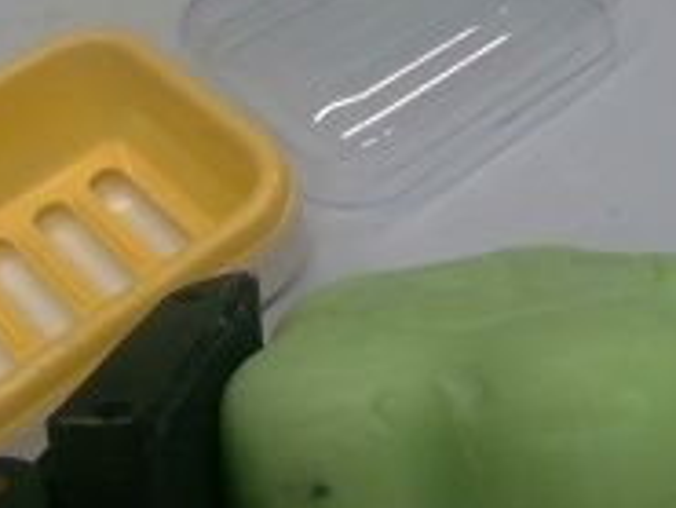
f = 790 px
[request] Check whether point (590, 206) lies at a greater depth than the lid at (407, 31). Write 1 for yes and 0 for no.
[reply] 0
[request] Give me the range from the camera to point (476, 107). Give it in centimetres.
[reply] 25.0 centimetres
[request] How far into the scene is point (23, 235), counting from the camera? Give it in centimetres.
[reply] 22.3 centimetres
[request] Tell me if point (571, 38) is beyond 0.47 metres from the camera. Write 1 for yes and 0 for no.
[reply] 0
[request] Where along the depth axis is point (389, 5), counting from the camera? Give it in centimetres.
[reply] 28.4 centimetres
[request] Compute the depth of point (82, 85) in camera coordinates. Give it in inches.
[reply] 9.2 inches
